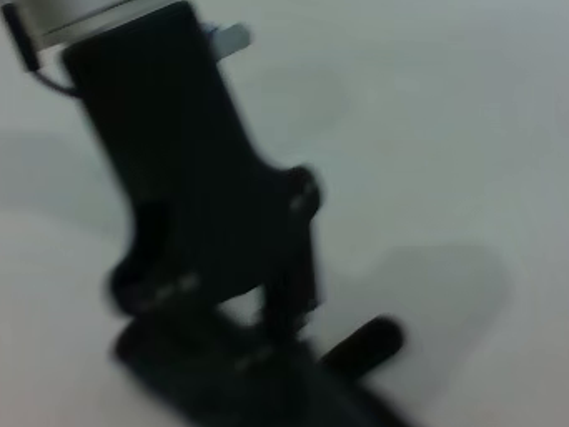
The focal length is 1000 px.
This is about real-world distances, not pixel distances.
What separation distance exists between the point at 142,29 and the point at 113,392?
0.560ft

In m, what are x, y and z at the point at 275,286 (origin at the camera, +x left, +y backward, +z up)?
(0.003, -0.319, -0.023)

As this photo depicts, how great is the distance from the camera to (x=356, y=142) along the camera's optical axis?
525 mm

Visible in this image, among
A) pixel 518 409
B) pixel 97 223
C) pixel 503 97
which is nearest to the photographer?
pixel 518 409

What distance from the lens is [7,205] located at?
18.81 inches

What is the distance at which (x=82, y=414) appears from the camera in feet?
1.275

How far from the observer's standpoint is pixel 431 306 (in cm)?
43.7

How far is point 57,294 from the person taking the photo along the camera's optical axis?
435 mm

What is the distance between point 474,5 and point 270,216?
378 millimetres

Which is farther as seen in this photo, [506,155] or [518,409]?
[506,155]

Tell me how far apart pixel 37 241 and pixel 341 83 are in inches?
7.79

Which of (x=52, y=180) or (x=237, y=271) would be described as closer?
(x=237, y=271)

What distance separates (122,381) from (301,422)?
0.118 meters

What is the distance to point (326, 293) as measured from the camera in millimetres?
439

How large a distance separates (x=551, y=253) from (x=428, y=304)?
0.229ft

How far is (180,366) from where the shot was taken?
30.8 cm

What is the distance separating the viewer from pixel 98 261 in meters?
0.451

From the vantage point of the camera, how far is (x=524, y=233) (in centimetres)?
47.5

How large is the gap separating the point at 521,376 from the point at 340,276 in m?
0.089

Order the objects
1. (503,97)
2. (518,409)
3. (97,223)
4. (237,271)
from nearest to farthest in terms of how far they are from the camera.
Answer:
(237,271) → (518,409) → (97,223) → (503,97)

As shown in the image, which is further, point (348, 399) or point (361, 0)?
point (361, 0)

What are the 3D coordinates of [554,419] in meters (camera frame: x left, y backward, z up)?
(-0.104, -0.394, -0.080)

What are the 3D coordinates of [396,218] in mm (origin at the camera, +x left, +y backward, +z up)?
(-54, -480, -2)
